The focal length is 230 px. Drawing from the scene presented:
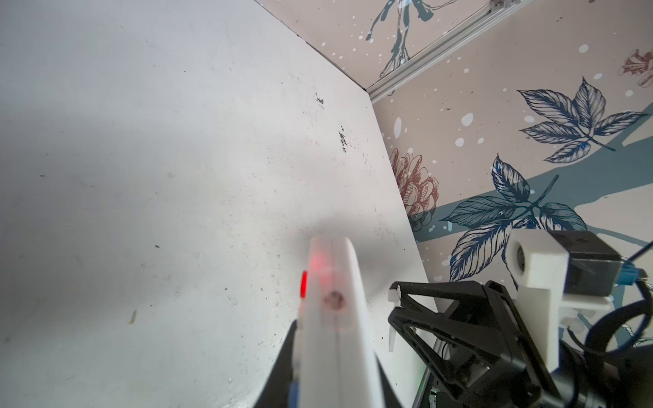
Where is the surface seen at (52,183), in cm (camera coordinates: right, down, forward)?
(-17.5, -0.9, 14.7)

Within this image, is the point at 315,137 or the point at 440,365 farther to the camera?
the point at 315,137

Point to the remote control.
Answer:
(328, 318)

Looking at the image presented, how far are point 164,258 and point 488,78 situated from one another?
2.649ft

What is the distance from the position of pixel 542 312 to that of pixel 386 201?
1.463ft

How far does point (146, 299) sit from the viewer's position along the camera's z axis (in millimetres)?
166

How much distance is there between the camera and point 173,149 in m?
0.214

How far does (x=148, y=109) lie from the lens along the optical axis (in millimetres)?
208

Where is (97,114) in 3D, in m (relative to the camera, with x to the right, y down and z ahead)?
(-0.175, -0.061, 0.177)

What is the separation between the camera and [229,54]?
1.019 ft

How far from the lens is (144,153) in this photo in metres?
0.194

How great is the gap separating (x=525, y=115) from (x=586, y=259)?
0.611 metres

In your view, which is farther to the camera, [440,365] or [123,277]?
[440,365]

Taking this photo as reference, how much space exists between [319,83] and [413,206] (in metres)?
0.474

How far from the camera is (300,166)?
0.359 metres

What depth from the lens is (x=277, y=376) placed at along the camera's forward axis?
6.3 centimetres

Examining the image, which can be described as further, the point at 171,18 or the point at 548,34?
the point at 548,34

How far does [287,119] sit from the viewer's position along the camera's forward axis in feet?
1.214
